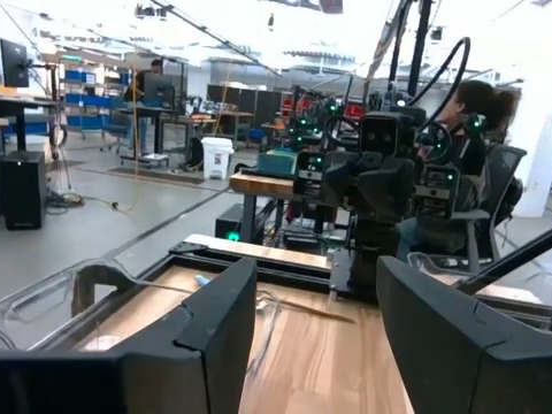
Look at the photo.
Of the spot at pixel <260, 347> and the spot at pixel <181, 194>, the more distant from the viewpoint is the spot at pixel <181, 194>.
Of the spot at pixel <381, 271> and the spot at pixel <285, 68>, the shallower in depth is the spot at pixel <381, 271>.
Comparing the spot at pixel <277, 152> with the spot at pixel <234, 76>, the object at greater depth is the spot at pixel <234, 76>.
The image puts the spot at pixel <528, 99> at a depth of 4.5m.
